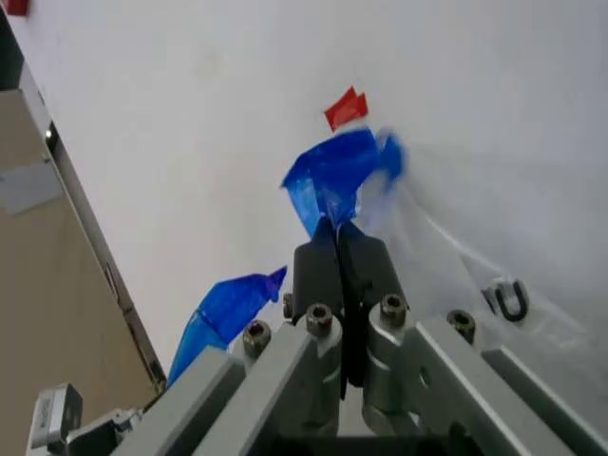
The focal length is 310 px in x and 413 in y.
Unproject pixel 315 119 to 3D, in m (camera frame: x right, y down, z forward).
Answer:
(0.019, -0.119, 0.441)

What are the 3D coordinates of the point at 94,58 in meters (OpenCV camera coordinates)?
(-0.447, -0.276, 0.653)

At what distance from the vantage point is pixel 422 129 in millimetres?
372

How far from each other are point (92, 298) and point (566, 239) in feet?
7.097

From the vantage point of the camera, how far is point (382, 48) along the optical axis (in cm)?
37.3

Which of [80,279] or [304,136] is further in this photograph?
[80,279]

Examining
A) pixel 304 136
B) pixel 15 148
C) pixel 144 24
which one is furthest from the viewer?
pixel 15 148

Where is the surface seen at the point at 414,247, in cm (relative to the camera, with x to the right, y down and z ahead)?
(13.5, 1.6, 36.9)

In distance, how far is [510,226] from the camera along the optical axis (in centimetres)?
34.6

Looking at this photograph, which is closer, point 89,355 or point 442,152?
point 442,152

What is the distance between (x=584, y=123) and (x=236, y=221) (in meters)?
0.488

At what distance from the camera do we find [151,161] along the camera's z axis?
0.646 metres

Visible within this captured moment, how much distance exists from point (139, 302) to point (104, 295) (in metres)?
1.312

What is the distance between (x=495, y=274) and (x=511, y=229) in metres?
0.049

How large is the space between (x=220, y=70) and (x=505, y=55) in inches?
15.58

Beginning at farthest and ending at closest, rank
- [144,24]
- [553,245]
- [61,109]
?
[61,109], [144,24], [553,245]

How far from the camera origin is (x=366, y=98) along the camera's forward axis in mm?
398

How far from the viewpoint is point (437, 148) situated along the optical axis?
36.8cm

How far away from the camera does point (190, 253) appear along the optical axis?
2.185 feet

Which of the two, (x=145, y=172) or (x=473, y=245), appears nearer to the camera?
(x=473, y=245)

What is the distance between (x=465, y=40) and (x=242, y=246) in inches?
16.59

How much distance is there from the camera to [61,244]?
175.3 centimetres

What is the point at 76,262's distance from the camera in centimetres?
179.5
